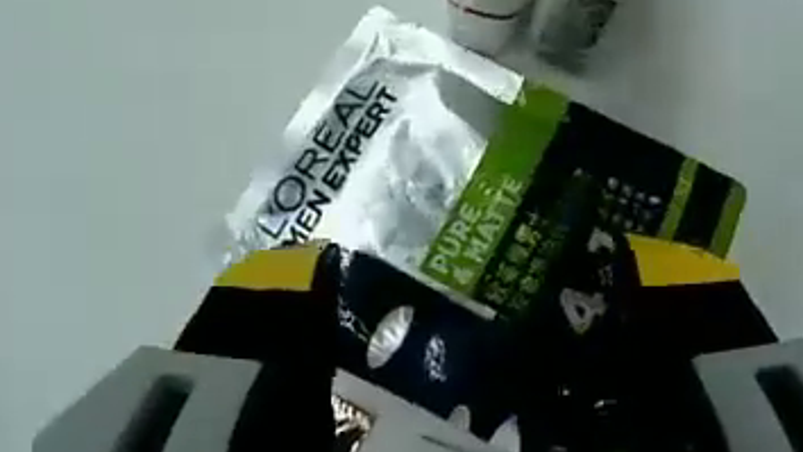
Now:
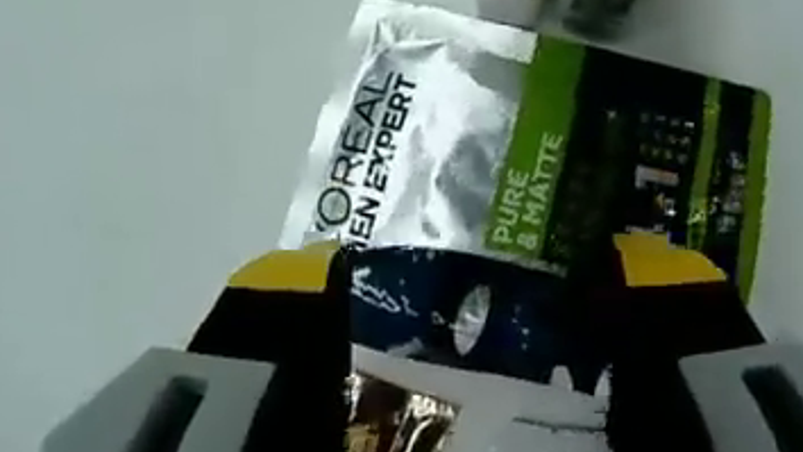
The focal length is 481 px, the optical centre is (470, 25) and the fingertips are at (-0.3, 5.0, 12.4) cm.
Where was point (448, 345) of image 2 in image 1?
[362, 356]
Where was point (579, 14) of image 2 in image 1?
[548, 46]
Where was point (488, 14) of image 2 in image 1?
[462, 36]
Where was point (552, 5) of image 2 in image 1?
[523, 34]
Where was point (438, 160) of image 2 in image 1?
[397, 175]
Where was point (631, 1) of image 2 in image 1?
[596, 36]
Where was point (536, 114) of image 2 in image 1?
[503, 155]
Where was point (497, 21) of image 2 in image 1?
[470, 45]
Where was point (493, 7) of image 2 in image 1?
[466, 29]
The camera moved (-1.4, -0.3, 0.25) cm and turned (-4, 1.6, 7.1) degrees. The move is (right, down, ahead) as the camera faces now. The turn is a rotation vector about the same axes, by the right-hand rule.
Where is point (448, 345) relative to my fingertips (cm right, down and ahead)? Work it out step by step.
Match in image 1: (362, 356)
Lens distortion: too large to triangulate
Estimated depth ≈ 12.0 cm
Right of the camera ≈ -0.7 cm
Down from the camera ≈ 9.5 cm
Offset = (right, down, depth) − fingertips = (-0.7, 9.5, 12.0) − (-0.3, 5.0, 12.4) = (-0.4, 4.5, -0.4) cm
Would closing now pinch that exact spot? no
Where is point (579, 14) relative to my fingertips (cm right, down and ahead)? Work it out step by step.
Match in image 1: (548, 46)
Lens distortion: small
Corrected for the turn = (548, 46) rotated by (4, -1.6, -7.1) degrees = (534, 4)
Disparity in x = 534 − 579 = -45 px
Pixels from centre = 534 − 470 = 64 px
Depth = (focal length × move right − pixels from centre × move ahead) ÷ disparity = (481 × (-1.4) − 64 × 0.25) ÷ (-45) = (-673.4 − 16) ÷ (-45) = -689.4 ÷ (-45) = 15.3 cm
Right of the camera = (x − centre x) × depth ÷ focal length = (579 − 470) × 15.3 ÷ 481 = 3.5 cm
Down from the camera = (y − centre y) × depth ÷ focal length = (14 − 25) × 15.3 ÷ 481 = -0.3 cm
Offset = (right, down, depth) − fingertips = (3.5, -0.3, 15.3) − (-0.3, 5.0, 12.4) = (3.8, -5.3, 2.9) cm
Would closing now pinch that exact spot? no
